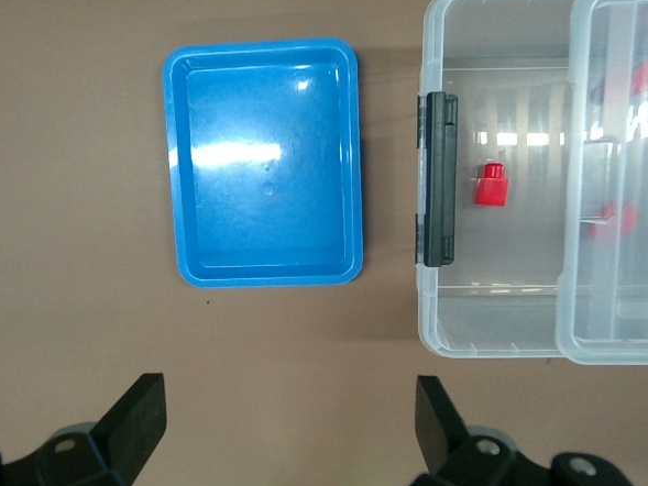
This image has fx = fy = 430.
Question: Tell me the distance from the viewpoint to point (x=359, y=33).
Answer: It's roughly 58.1 cm from the lens.

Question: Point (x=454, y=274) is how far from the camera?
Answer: I'd say 62.5 cm.

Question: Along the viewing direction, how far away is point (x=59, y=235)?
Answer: That's 62.9 cm.

